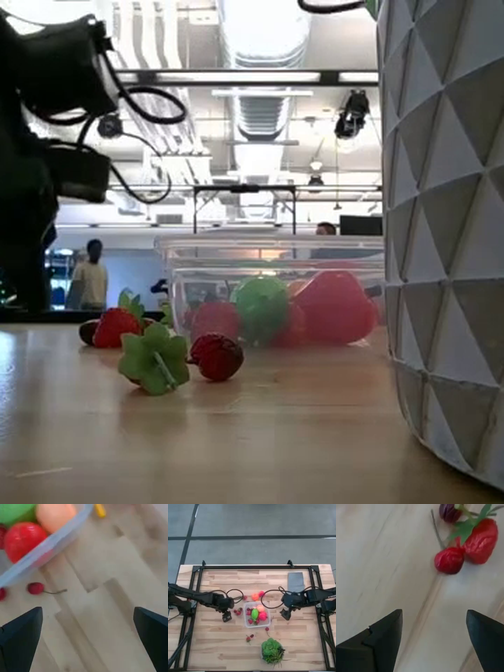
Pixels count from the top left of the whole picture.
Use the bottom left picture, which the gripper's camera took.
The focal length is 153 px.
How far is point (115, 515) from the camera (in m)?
0.220
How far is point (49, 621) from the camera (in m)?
0.218
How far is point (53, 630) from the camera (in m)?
0.215
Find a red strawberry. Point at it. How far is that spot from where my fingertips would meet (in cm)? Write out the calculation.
Where the fingertips would meet: pixel (93, 613), depth ≈ 10.9 cm
Red strawberry: pixel (25, 540), depth ≈ 18.3 cm
Ahead = object depth - fingertip depth = 18.3 - 10.9 = 7.4 cm
Right of the fingertips ≈ -7.5 cm
Down from the fingertips ≈ -7.6 cm
Total distance = √(ahead² + right² + down²) = √(7.4² + (-7.5)² + (-7.6)²) = 13.0 cm
